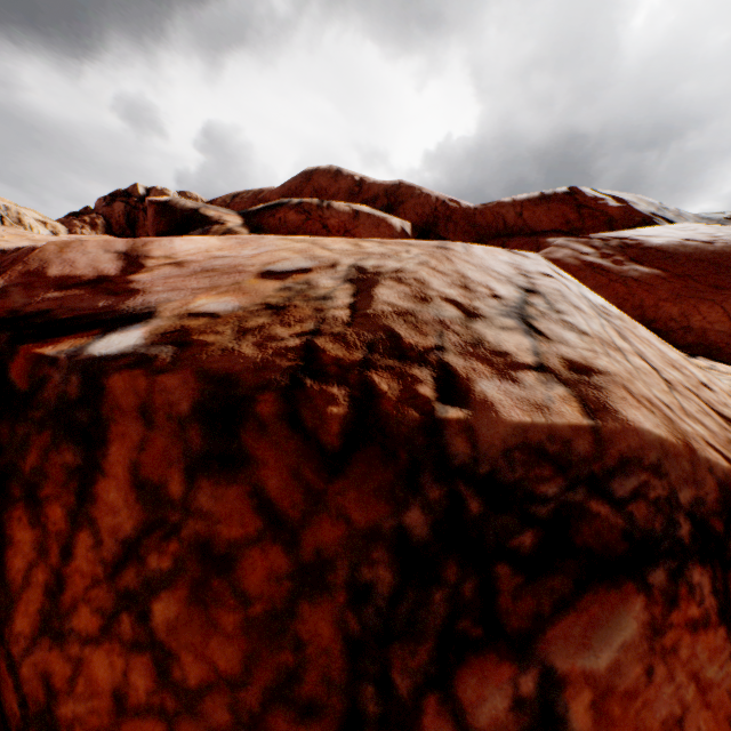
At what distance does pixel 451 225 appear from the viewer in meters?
16.0

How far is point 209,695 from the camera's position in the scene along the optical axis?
199 cm

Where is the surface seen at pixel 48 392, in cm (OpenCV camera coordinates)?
(-227, 19, 262)

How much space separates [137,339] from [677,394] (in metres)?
5.25

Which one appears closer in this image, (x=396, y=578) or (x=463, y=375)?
(x=396, y=578)

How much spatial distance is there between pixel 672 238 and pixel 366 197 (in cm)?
1217

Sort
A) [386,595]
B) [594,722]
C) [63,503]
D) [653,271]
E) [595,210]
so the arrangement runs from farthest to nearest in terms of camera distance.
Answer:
[595,210]
[653,271]
[63,503]
[594,722]
[386,595]

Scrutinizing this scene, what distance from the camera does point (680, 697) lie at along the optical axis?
244 centimetres

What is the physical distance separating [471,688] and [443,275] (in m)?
3.50

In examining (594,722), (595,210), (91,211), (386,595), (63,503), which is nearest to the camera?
(386,595)

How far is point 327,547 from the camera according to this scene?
6.60ft

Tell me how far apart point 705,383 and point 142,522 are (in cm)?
652

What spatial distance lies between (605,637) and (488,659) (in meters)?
0.85

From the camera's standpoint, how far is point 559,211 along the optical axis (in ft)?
49.8

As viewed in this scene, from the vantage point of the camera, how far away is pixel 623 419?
276cm

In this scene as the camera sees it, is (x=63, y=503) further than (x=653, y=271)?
No

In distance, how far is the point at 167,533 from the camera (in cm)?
223

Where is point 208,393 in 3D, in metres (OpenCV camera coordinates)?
(-0.95, 0.17, 2.21)

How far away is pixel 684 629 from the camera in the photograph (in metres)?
2.56

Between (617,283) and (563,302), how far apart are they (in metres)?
8.73

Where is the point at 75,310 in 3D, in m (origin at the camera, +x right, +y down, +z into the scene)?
(-2.56, -0.49, 3.23)

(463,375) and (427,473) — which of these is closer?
(427,473)

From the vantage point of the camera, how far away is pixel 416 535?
213 centimetres
